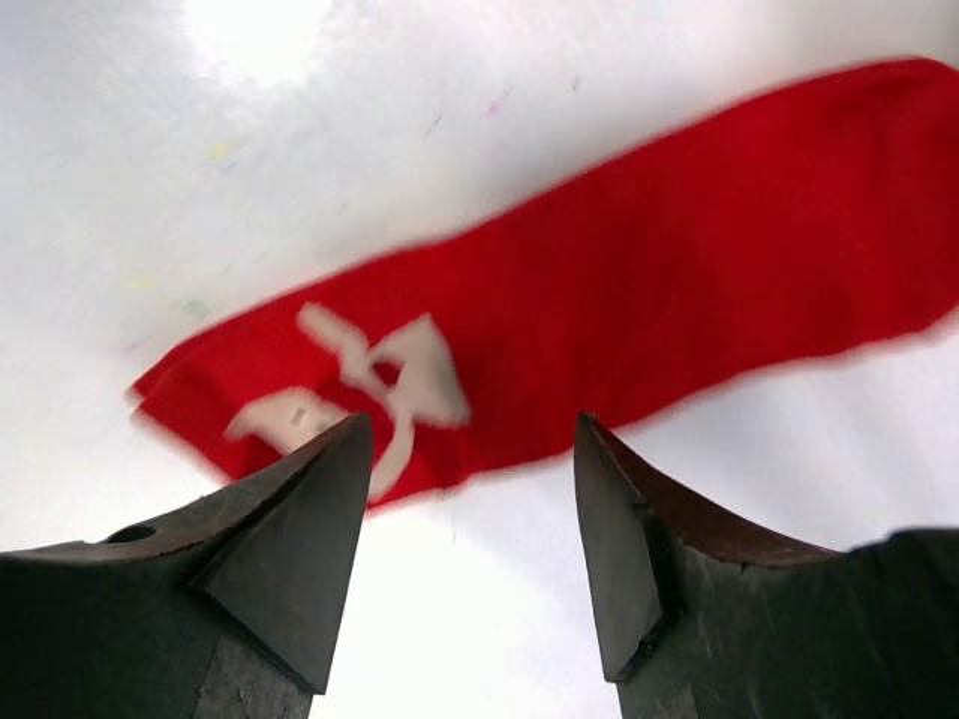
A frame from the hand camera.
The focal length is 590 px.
Figure out whether the red sock at <784, 231> lies left or right of the hand. right
find the forward offset of the red sock at <784, 231> from the fingertips along the gripper's axis
Round it. Say it as you would aloud. five centimetres
